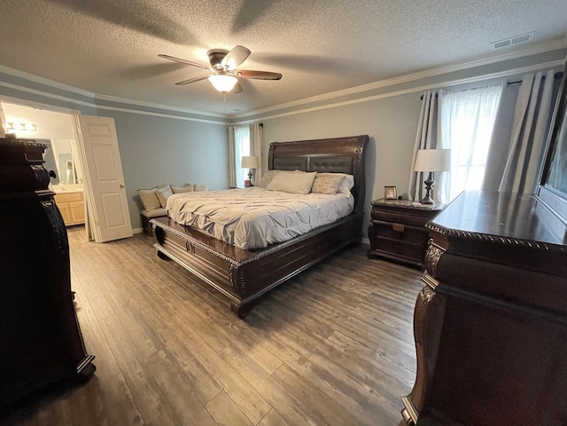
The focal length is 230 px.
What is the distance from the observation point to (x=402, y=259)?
120 inches

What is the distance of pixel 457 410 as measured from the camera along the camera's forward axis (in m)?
0.98

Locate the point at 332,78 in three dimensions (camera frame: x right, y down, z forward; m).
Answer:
(0.69, -1.90, 3.20)

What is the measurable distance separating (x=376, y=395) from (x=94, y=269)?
354 centimetres

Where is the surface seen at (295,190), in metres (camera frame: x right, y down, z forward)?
(0.19, -0.36, 3.62)

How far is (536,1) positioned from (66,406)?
4.09m

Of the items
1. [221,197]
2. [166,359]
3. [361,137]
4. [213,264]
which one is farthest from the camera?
[361,137]

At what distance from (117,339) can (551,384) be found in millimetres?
2534

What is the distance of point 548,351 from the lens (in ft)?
2.50

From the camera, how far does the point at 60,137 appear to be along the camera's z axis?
16.6ft

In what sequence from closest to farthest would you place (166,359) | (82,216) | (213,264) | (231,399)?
(231,399) → (166,359) → (213,264) → (82,216)

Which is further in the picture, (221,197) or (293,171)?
(293,171)

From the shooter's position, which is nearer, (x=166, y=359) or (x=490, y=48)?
(x=166, y=359)

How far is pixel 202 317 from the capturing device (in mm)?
2098

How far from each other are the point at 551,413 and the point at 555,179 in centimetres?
149

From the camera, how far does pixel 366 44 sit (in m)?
2.27

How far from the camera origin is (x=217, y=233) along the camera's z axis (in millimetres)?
2406

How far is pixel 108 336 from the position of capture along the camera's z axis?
6.10ft

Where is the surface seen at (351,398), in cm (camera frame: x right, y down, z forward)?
(41, 111, 135)

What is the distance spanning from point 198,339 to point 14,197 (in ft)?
4.79

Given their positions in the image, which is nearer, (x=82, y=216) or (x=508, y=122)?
(x=508, y=122)

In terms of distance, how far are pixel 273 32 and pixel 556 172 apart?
2.43 meters

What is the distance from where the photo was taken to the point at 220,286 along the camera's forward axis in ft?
7.54
